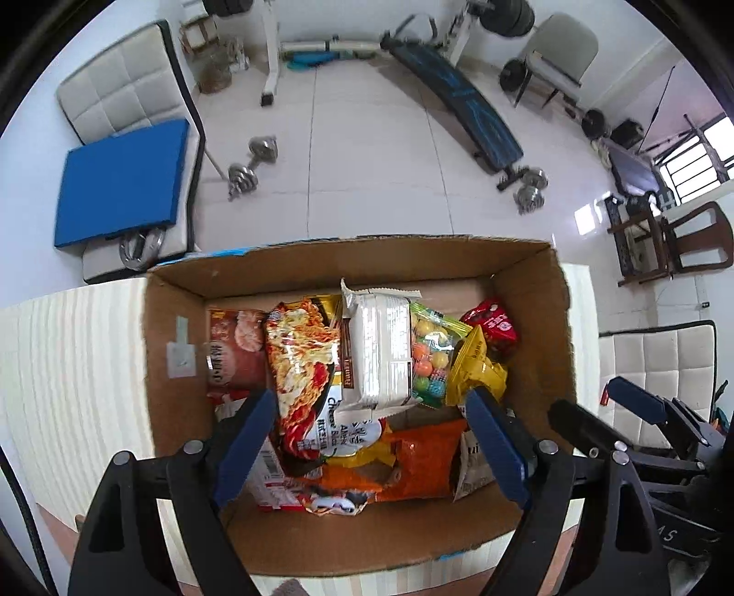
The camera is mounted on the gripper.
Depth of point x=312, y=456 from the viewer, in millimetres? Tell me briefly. Point x=312, y=456 sits about 224 millimetres away.
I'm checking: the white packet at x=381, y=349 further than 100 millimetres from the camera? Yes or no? Yes
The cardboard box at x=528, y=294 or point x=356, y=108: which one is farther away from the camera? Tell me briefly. That's point x=356, y=108.
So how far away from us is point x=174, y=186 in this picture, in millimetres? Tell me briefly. About 532 millimetres.
